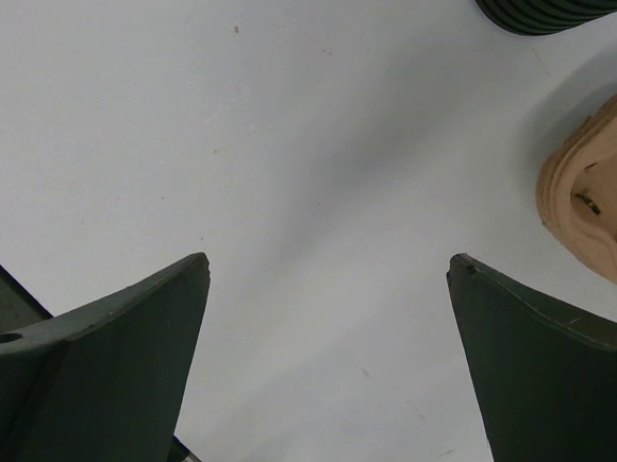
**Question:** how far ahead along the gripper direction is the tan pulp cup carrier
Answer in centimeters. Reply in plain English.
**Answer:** Approximately 9.7 cm.

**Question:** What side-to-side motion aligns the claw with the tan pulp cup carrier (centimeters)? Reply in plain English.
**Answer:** Close to 17.6 cm right.

